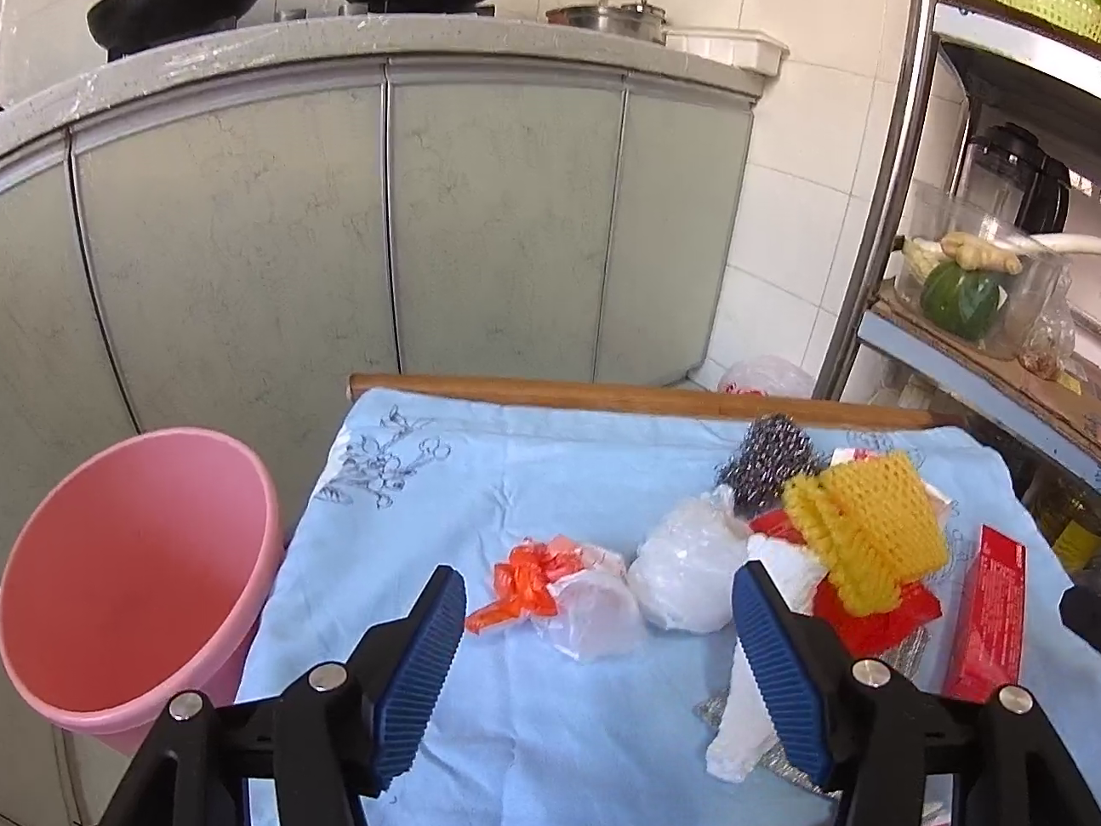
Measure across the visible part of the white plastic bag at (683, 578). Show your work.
Physical size ≈ 6.2 cm
Edges: (670, 629), (705, 496)
Size in the image = √((705 − 670)² + (629 − 496)²) = 138 px
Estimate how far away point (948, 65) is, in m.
0.440
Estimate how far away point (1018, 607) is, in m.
0.225
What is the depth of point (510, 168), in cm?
67.1
